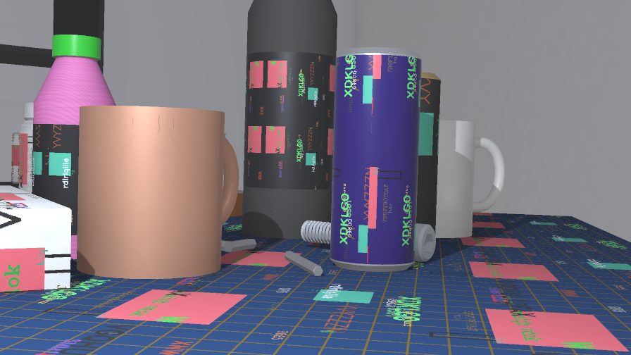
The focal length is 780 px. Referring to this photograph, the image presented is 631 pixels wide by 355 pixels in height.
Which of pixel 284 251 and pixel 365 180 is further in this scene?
pixel 284 251

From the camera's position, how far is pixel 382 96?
458mm

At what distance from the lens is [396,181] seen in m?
0.462

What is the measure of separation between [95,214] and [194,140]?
6.7 cm

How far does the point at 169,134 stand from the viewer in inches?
16.41

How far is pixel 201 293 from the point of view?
1.248 ft

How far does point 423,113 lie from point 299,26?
0.403 ft

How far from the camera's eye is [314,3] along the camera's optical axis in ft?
2.056

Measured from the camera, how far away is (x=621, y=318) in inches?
13.75

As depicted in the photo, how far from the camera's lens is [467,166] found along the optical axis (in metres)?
0.674

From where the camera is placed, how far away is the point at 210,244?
43.9cm

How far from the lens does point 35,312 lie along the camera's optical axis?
32.7cm

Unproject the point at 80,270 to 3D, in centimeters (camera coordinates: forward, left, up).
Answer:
(43.3, 13.1, -5.2)

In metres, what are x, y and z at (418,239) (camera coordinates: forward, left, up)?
(0.506, -0.067, -0.040)

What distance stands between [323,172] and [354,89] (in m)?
0.184

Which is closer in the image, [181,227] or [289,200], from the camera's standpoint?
[181,227]

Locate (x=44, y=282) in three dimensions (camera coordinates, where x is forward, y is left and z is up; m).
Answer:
(0.374, 0.130, -0.050)

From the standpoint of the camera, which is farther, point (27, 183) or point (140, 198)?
point (27, 183)

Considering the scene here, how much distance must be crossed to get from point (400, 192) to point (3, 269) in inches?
8.78

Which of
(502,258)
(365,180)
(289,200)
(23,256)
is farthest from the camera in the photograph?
(289,200)

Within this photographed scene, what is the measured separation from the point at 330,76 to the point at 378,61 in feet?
0.613

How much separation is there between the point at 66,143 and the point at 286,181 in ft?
0.650

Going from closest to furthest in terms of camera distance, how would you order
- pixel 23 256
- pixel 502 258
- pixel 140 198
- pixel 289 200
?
pixel 23 256, pixel 140 198, pixel 502 258, pixel 289 200
